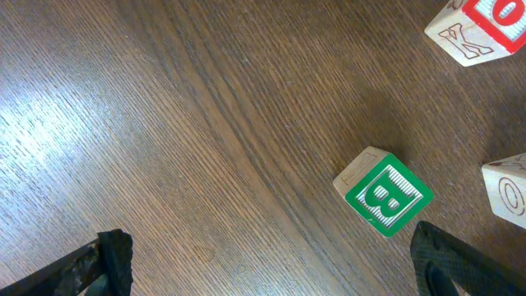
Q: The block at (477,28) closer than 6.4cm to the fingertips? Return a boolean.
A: False
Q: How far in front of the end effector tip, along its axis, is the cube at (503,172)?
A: Around 4.2cm
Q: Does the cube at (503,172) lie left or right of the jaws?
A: Right
